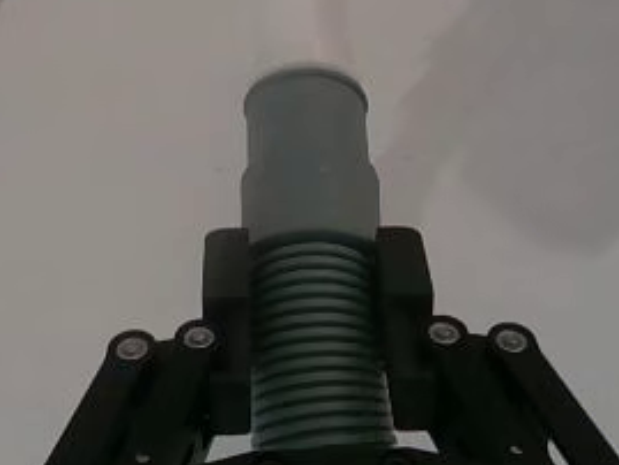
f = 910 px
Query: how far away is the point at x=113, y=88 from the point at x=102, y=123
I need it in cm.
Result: 1.7 cm
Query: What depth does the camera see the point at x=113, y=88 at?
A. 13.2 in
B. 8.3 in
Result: A.
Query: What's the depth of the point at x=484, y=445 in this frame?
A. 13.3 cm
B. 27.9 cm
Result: A.
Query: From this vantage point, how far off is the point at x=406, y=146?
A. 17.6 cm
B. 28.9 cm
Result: B.
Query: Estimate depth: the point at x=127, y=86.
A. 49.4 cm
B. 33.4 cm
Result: B.
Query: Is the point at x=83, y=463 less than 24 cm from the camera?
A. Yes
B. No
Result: A.
